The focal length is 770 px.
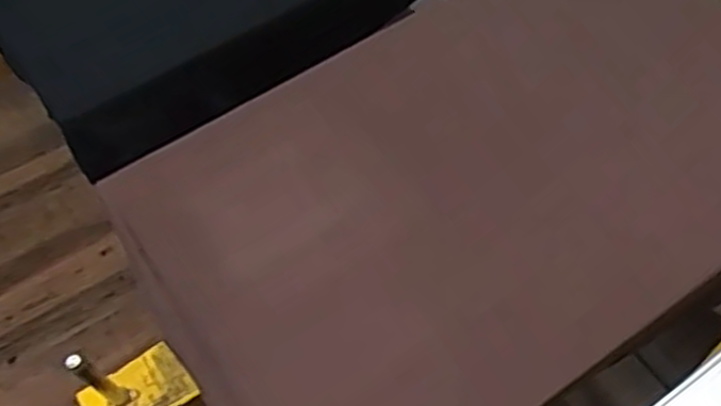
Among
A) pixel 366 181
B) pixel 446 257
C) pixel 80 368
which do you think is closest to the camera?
pixel 80 368

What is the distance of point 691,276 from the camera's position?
0.570 metres

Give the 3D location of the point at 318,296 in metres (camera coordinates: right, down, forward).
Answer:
(-0.030, 0.076, 0.630)

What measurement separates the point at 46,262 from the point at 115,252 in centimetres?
14.7

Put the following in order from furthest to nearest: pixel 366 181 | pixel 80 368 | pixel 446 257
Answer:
pixel 366 181
pixel 446 257
pixel 80 368

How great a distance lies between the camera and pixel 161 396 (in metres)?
0.617

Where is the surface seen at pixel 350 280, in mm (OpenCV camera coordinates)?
(-5, 64, 634)

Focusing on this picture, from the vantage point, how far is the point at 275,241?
657 millimetres

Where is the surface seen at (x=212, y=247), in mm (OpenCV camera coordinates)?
(-123, 39, 686)

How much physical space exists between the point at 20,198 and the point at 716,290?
1.626 metres

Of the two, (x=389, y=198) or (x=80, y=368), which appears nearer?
(x=80, y=368)

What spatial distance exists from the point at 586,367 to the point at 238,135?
38.9 centimetres

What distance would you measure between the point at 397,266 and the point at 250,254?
4.79 inches

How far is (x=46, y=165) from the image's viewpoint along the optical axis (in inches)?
73.49

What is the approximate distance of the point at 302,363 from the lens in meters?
0.599

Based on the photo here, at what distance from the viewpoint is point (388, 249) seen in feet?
2.116

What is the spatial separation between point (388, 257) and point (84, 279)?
123.5 centimetres

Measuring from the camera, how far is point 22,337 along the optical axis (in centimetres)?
167.6

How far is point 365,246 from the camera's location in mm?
650

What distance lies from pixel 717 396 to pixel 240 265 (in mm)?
382

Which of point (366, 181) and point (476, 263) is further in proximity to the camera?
point (366, 181)

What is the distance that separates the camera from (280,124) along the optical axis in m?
0.749

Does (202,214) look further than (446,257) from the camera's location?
Yes
